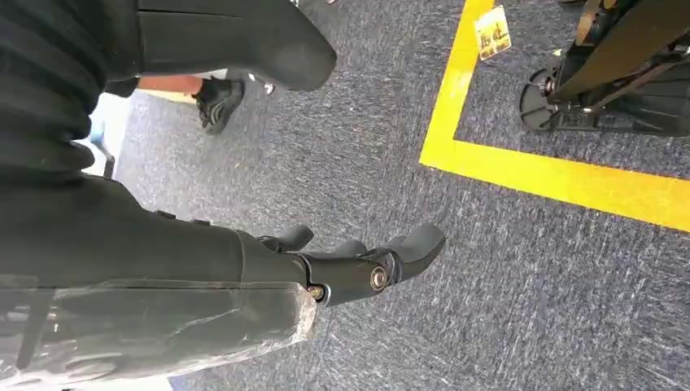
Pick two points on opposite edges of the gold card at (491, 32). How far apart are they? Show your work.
Real size ≈ 5.6 cm
Opposite edges: (476, 36), (507, 29)
Size in pixels = √((507 - 476)² + (36 - 29)²) = 32 px
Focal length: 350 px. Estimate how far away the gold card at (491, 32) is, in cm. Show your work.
Depth = focal length · real size / size in pixels = 350 · 5.6 / 32 = 61.2 cm
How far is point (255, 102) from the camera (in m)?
1.280
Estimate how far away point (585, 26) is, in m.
0.316
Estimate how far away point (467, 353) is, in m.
0.619
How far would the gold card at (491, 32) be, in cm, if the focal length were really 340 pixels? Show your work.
Depth = focal length · real size / size in pixels = 340 · 5.6 / 32 = 59.5 cm
